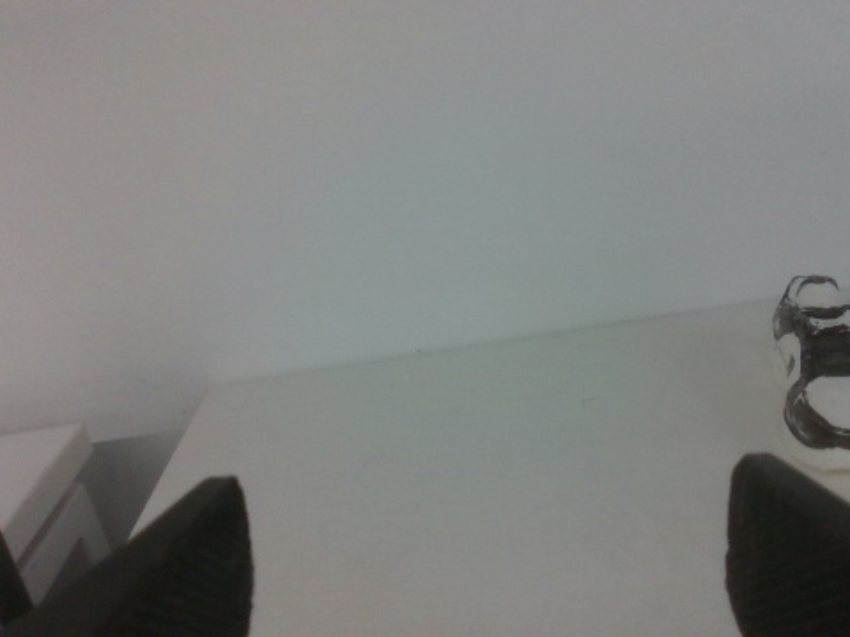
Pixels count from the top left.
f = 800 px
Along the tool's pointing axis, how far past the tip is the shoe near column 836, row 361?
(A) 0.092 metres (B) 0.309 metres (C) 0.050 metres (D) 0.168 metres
(B) 0.309 metres
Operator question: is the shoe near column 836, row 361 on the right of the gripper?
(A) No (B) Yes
(B) Yes
